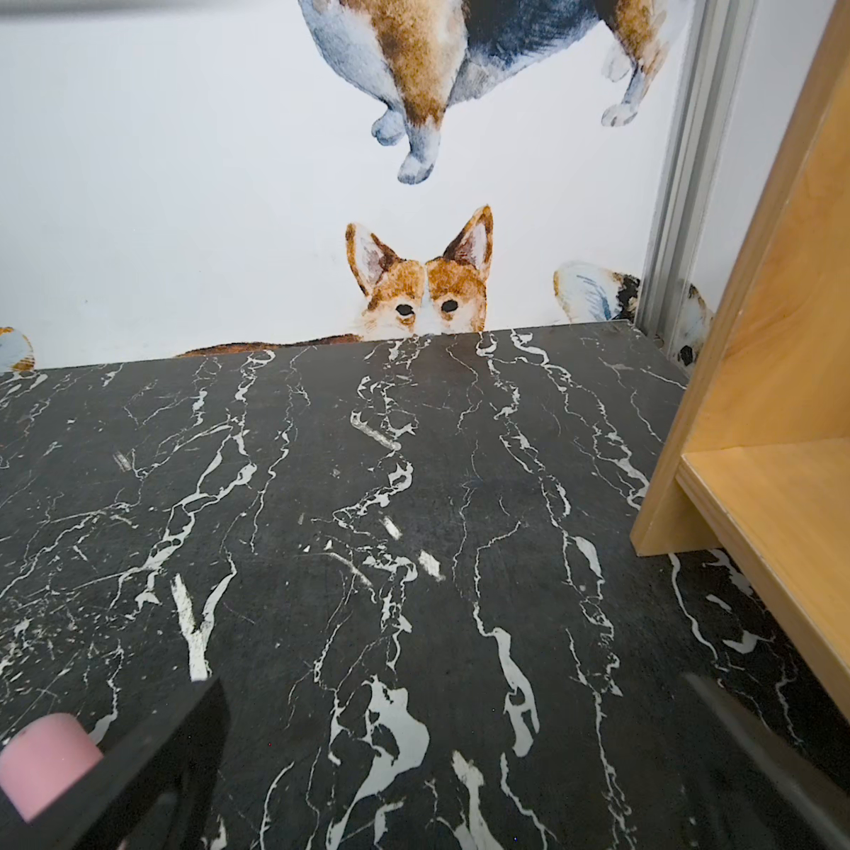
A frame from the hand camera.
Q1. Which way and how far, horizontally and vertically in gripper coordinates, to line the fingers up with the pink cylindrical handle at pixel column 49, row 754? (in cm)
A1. The alignment correction needed for the pink cylindrical handle at pixel column 49, row 754 in the gripper's frame is 14.8 centimetres to the left and 8.4 centimetres down.

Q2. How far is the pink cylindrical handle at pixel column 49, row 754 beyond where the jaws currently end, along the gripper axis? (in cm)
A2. Roughly 4.1 centimetres ahead of the tips.

